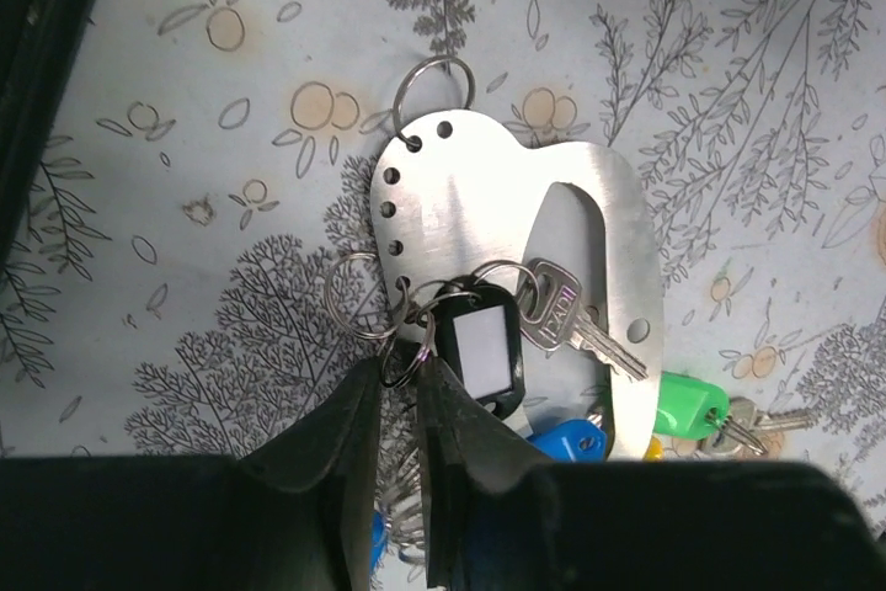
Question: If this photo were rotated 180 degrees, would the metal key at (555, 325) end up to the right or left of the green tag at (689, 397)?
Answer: Right.

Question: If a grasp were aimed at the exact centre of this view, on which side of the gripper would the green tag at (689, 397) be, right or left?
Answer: Right.

